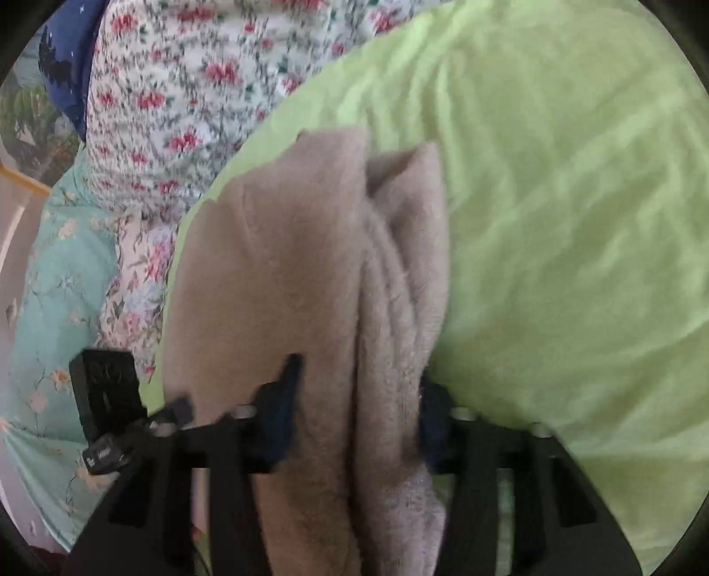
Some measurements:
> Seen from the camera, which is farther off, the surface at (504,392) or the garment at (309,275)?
the garment at (309,275)
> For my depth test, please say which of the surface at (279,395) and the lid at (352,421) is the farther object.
not in frame
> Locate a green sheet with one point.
(553,199)
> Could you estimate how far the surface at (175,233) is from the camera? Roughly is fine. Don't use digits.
fifty-one centimetres
